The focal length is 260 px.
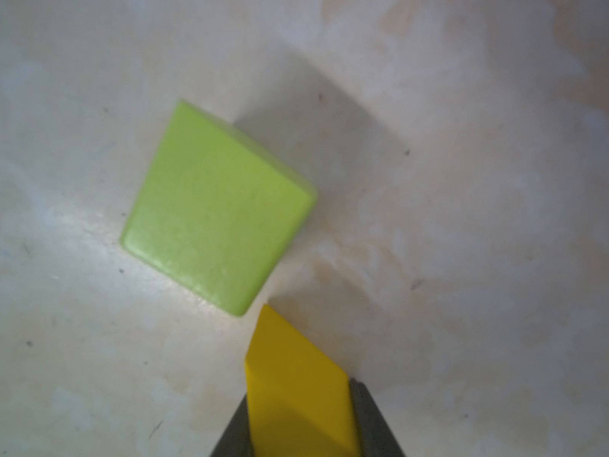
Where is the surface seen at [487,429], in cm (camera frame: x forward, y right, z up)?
(9.4, 7.1, -7.3)

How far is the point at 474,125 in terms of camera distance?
71mm

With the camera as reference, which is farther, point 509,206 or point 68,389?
point 68,389

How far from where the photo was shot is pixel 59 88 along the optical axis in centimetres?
7.5

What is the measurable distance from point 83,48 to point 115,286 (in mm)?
66

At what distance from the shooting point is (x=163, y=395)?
3.87 inches

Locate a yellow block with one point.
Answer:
[300, 395]

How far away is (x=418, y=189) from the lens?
7.6cm

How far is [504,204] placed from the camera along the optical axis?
0.08 meters

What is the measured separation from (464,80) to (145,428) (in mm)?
160

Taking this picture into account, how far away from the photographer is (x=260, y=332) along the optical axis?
7.7cm

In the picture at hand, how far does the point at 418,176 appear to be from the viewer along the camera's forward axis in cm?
7.5

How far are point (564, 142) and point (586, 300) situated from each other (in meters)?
0.05

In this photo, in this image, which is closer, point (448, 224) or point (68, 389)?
point (448, 224)

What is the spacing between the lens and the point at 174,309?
0.293 feet

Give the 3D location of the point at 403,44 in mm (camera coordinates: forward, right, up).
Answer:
(68, 26, 44)

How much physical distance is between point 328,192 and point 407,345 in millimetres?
57
